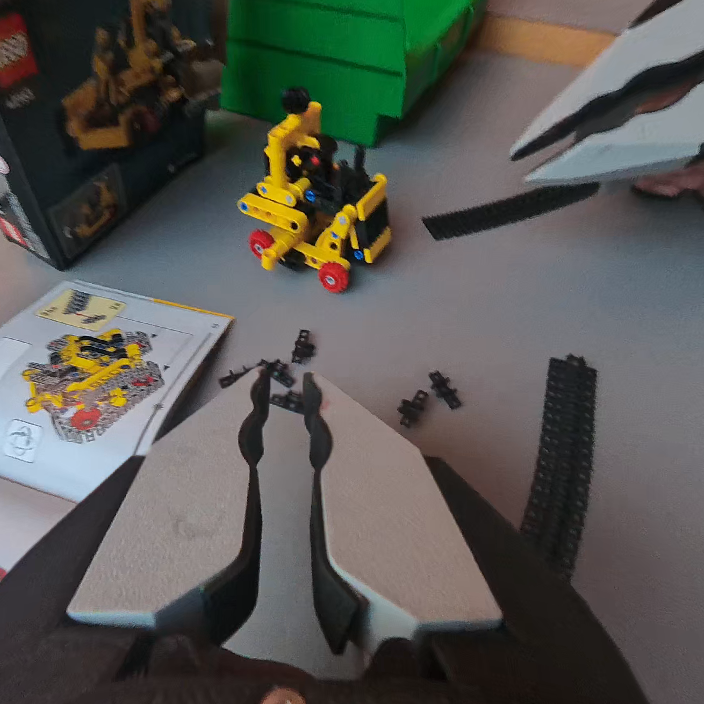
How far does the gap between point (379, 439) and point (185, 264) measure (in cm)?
20.3

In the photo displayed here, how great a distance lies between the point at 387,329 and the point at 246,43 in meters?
0.240

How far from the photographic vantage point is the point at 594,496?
0.625 feet

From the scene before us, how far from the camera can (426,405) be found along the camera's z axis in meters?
0.211

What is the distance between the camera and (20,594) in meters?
0.055

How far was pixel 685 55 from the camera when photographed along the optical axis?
22.9 centimetres

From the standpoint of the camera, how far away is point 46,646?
0.161 feet

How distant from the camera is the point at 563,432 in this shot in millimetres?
209

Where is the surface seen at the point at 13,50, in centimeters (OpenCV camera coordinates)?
(-13.5, -11.8, 17.2)

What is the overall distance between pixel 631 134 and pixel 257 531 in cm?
23.7

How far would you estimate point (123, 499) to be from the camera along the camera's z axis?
0.245 feet

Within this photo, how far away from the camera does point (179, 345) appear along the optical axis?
0.682ft

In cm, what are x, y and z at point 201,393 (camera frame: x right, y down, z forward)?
(-7.4, 2.1, 20.1)

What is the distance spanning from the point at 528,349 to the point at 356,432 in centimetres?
16.5

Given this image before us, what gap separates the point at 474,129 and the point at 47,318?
0.337m

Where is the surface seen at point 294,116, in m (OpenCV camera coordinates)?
(-0.031, -0.110, 0.227)

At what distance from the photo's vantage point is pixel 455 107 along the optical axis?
0.404 m

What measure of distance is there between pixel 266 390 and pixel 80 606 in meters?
0.080
